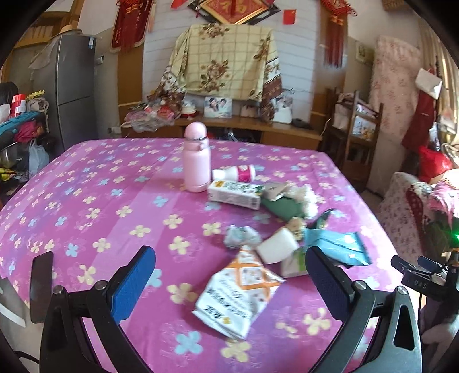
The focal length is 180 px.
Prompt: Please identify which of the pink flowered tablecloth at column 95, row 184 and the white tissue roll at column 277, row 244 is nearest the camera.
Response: The white tissue roll.

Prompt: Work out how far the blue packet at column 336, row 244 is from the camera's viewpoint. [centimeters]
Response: 24 cm.

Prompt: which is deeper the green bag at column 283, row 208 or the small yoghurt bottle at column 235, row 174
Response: The small yoghurt bottle.

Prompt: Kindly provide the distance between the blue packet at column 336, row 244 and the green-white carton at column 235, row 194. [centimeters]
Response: 23 cm.

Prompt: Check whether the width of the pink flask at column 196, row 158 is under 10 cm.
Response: Yes.

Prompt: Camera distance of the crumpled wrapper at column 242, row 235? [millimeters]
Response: 296 mm.

